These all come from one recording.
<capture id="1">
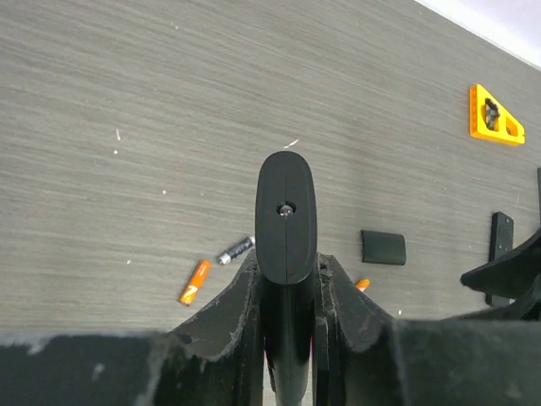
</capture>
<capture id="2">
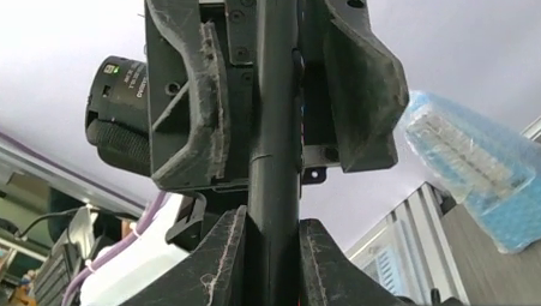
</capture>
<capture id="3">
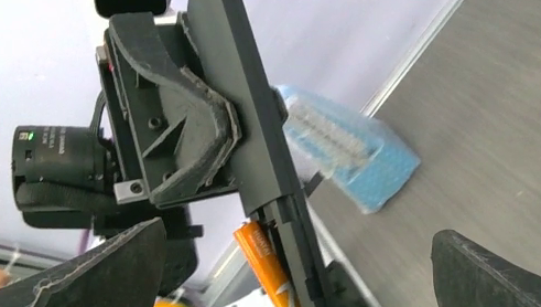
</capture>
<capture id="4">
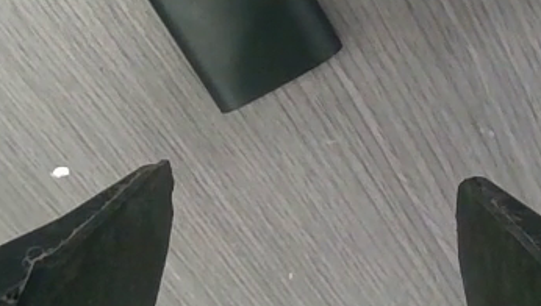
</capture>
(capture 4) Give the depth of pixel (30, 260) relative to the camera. Roughly 3.7 inches
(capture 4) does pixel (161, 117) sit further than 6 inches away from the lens Yes
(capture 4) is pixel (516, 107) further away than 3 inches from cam Yes
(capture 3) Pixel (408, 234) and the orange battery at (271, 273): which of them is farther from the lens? Pixel (408, 234)
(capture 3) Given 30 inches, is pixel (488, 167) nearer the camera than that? Yes
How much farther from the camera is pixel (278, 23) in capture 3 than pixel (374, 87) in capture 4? 19.5 inches
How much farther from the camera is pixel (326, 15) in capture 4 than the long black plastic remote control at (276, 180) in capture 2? 2.2 inches
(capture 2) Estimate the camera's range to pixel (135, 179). Roughly 31.5 inches
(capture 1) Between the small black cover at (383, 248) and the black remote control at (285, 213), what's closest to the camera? The black remote control
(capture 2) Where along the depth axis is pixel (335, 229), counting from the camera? Roughly 34.0 inches
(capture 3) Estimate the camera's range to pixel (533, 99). Roughly 21.2 inches
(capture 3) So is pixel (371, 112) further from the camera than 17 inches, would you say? Yes
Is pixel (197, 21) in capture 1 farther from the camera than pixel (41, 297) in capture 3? Yes
